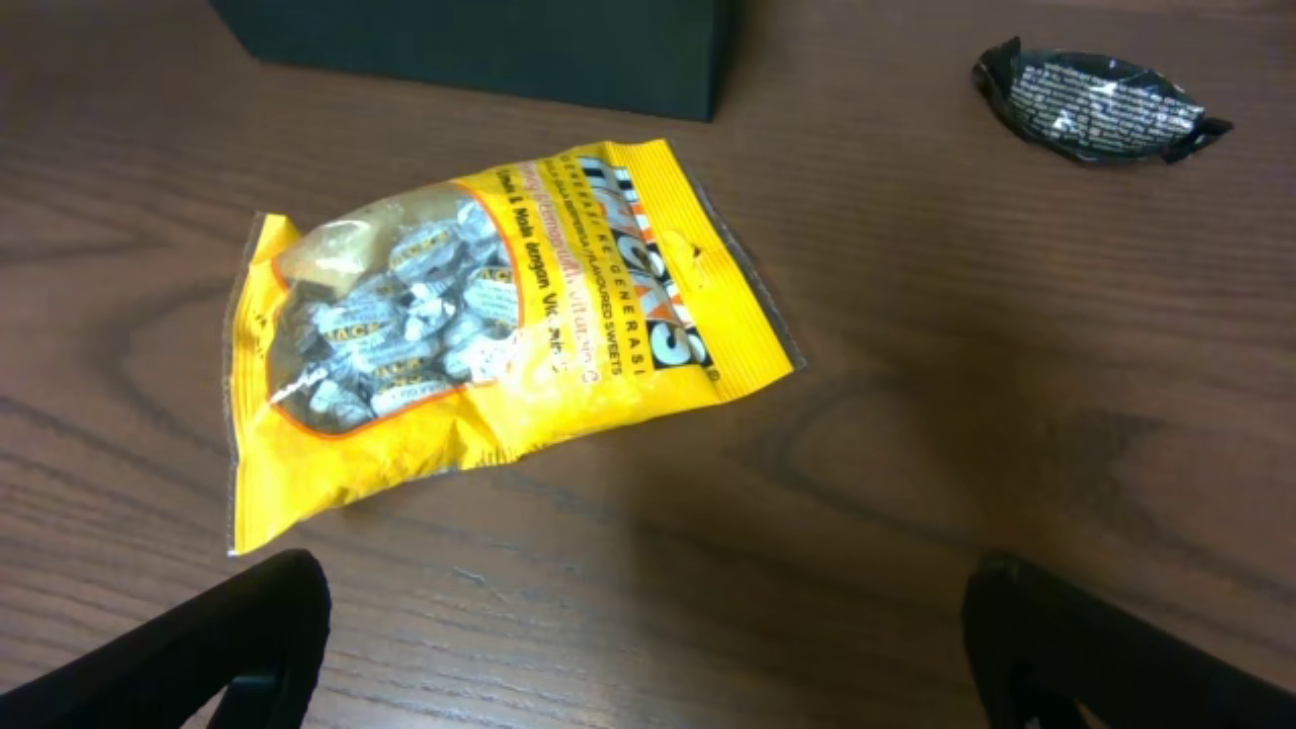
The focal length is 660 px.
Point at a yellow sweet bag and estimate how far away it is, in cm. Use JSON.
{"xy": [523, 310], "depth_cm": 18.8}
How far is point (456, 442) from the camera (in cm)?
18.9
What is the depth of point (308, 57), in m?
0.268
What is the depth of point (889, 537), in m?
0.194
